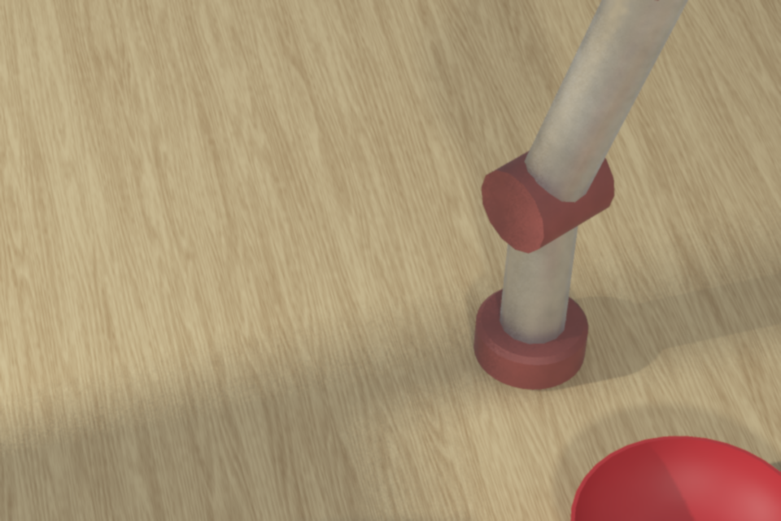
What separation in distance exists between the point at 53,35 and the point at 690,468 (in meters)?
0.72

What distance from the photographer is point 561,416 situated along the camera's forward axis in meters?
1.78

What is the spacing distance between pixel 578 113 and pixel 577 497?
0.885 feet

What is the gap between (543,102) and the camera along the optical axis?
2036 mm

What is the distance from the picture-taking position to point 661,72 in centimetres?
207.3

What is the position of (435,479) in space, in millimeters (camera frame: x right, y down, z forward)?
(33, 159, 1726)

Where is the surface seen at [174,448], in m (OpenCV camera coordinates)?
(-0.158, 0.137, 1.738)

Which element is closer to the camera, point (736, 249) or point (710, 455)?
point (710, 455)

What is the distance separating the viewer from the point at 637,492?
1701 millimetres

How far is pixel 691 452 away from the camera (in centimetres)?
170.3

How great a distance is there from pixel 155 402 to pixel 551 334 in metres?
0.30

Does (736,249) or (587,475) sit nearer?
(587,475)

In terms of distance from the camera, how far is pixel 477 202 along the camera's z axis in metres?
1.94

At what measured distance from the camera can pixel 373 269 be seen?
188.0cm

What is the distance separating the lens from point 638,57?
5.042ft

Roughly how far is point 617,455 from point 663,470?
0.04 m

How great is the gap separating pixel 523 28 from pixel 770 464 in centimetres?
57.2

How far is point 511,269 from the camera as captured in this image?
1.74 meters

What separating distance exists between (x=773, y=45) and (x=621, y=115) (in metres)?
0.55

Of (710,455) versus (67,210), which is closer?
(710,455)

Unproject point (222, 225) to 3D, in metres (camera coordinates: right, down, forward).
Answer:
(-0.135, -0.028, 1.910)
